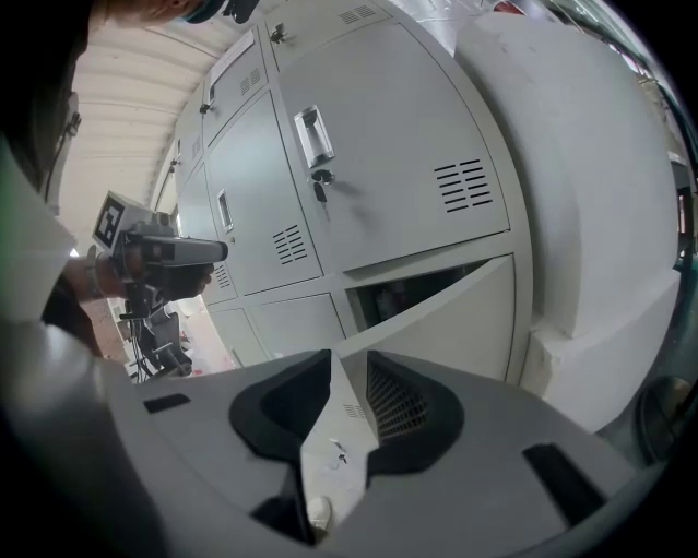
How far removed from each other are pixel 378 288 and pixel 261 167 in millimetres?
331

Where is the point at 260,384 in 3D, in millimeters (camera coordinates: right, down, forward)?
(-35, 43, 55)

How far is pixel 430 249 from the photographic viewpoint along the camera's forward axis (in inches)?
8.19

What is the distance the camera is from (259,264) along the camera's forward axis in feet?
1.108

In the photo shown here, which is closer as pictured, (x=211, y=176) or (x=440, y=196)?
(x=440, y=196)

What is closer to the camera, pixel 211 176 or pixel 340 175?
pixel 340 175

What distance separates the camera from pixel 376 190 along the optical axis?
203mm

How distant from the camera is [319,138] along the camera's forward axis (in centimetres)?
20.0

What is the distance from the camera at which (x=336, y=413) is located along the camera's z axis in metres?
0.414

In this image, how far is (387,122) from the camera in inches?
6.75

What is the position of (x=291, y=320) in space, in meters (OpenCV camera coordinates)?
(-0.128, 0.092, 0.350)

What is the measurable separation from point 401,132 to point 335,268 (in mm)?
225

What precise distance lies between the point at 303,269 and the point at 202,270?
0.163 metres

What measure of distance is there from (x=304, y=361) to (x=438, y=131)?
0.288 meters

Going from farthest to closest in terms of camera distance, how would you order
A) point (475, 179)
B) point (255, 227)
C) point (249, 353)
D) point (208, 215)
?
point (249, 353), point (208, 215), point (255, 227), point (475, 179)

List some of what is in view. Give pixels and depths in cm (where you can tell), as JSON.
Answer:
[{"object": "padlocked locker", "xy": [383, 152], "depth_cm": 18.6}, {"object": "open door", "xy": [449, 315]}]

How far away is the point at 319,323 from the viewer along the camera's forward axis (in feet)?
1.054

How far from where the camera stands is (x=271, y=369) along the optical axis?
0.069 metres
